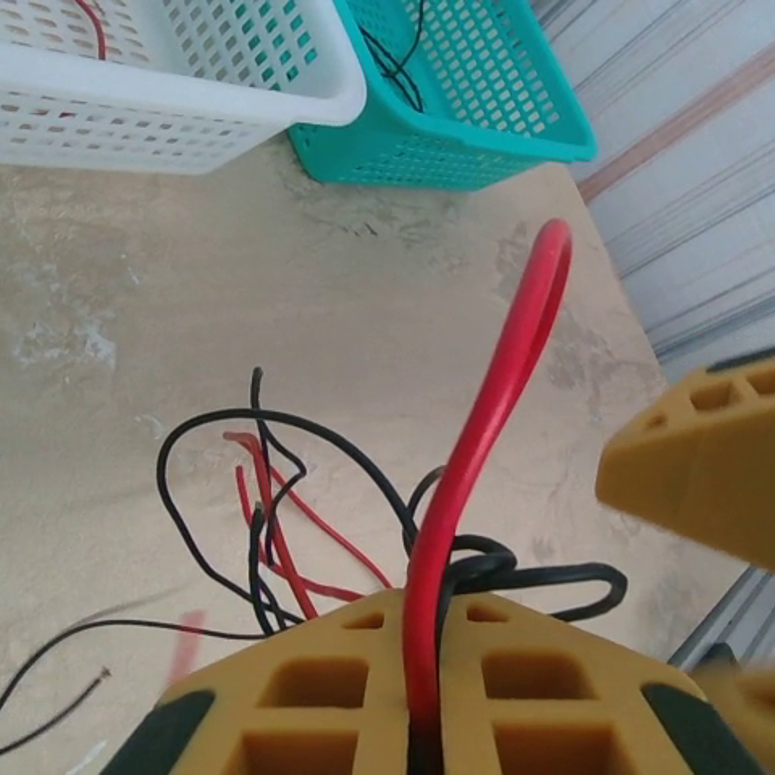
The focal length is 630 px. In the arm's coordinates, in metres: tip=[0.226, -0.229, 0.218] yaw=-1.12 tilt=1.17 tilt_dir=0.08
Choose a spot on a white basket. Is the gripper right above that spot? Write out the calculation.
White basket: at (270, 63)
Going straight down, the gripper lands at: (50, 709)
Offset right in the image ~ -0.003 m
Offset up in the image ~ 0.305 m
Image right, in the arm's axes = (cos(yaw), sin(yaw)) = (cos(-1.12), sin(-1.12)) = (0.436, -0.900)
Image up, in the arm's axes = (-sin(yaw), cos(yaw)) = (0.900, 0.436)
Move = offset right * image right + offset up * image up = -0.003 * (0.436, -0.900) + 0.305 * (0.900, 0.436) = (0.273, 0.136) m
Goal = tip + move = (0.226, -0.229) + (0.273, 0.136) = (0.499, -0.093) m
Length of the move = sqrt(0.273**2 + 0.136**2) = 0.305 m
Lined up (within 0.02 m)? 0.305 >= 0.02, so no
